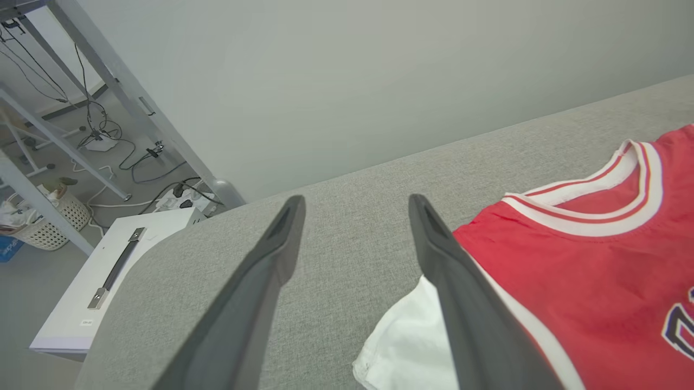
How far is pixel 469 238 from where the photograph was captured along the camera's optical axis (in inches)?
8.71

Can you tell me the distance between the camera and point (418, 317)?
0.18m

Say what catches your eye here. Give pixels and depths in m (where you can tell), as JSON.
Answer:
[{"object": "white cabinet", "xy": [114, 277], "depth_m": 0.544}, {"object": "basket", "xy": [43, 222]}, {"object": "garment", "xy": [569, 271], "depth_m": 0.190}]

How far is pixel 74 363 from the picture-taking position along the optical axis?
614 mm

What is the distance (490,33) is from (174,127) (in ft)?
1.87

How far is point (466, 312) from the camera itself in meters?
0.06

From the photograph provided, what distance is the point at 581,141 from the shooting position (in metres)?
0.28

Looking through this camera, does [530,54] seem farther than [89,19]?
Yes

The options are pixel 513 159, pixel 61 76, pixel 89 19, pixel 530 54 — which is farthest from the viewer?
pixel 61 76

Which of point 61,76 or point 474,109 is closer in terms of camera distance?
point 474,109

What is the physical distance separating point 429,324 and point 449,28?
1.408ft

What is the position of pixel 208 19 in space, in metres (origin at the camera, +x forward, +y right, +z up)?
(0.365, -0.196, 0.237)

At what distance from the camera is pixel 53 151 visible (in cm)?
165.9

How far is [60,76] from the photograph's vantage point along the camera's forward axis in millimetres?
1830

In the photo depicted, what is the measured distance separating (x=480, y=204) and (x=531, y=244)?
55 millimetres

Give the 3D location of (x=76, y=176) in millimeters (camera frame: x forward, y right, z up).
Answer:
(1279, -1373, 51)

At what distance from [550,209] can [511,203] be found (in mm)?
31

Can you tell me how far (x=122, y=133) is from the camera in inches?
60.96
